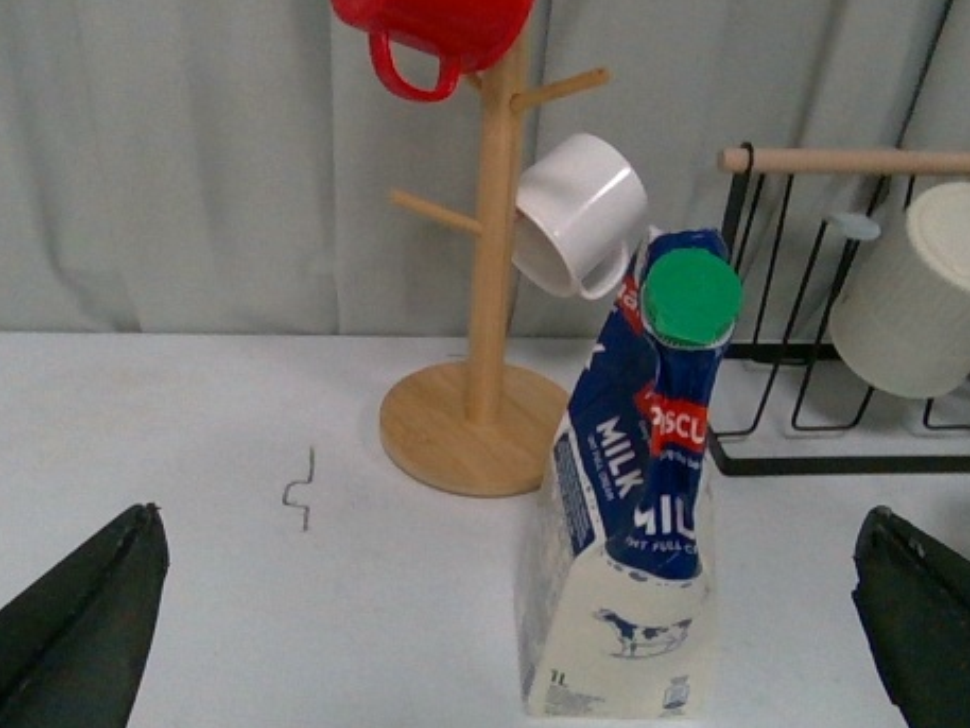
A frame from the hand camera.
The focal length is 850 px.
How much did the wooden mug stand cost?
The photo can't tell us the price of the mug stand.
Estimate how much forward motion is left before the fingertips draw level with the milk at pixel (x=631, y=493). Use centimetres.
Roughly 16.2 cm
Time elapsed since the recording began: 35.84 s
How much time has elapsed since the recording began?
35.84 s have elapsed since the recording began.
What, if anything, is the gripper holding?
The gripper is open and isn't holding anything.
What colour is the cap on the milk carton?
Green
